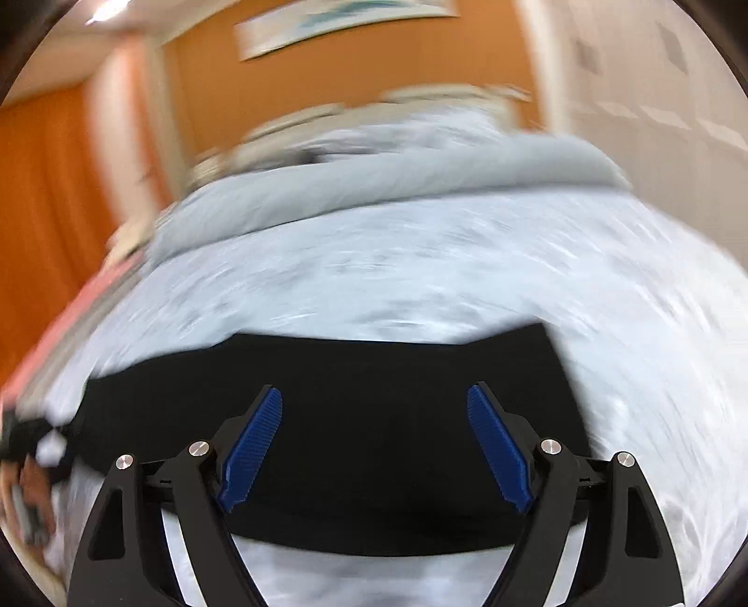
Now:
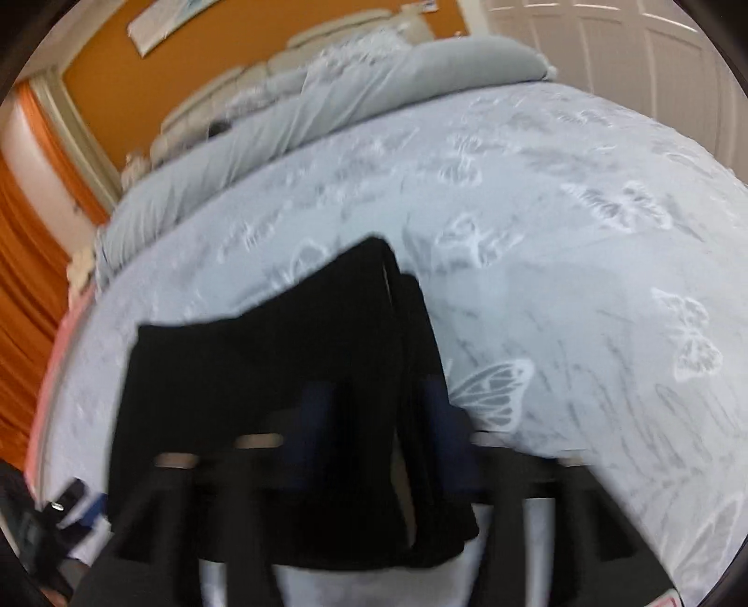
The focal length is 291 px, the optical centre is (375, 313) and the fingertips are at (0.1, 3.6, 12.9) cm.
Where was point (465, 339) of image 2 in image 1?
[583, 387]
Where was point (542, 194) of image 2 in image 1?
[622, 292]
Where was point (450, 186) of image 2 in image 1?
[553, 272]
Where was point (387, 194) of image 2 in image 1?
[499, 268]
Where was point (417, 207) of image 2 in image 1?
[528, 283]
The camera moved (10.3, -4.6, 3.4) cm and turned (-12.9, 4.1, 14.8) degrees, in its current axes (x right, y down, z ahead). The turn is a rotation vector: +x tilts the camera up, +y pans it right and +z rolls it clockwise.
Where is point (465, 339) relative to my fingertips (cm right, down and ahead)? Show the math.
In image 1: (583, 387)
Lens distortion: too large to triangulate
Estimated depth ≈ 17.8 cm
Right of the camera ≈ 5.7 cm
Down from the camera ≈ 1.6 cm
Offset = (right, down, depth) − fingertips = (5.7, 1.6, 17.8) − (0.1, 3.6, 12.9) = (5.6, -2.0, 4.9) cm
Between the fingers? no
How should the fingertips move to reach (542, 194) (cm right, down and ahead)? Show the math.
In image 1: (622, 292)
Lens distortion: too large to triangulate
Estimated depth ≈ 23.4 cm
Right of the camera ≈ 16.4 cm
Down from the camera ≈ -11.7 cm
Offset = (right, down, depth) − fingertips = (16.4, -11.7, 23.4) − (0.1, 3.6, 12.9) = (16.3, -15.3, 10.5) cm
Between the fingers? no
